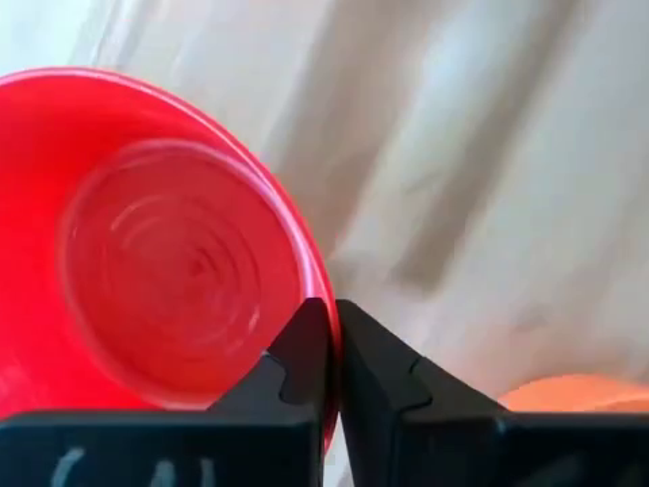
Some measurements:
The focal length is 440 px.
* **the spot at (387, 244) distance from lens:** 18.1 cm
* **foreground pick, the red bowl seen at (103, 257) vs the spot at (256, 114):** the red bowl seen at (103, 257)
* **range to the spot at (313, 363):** 7.1 cm
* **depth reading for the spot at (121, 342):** 14.4 cm
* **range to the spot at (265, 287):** 14.0 cm
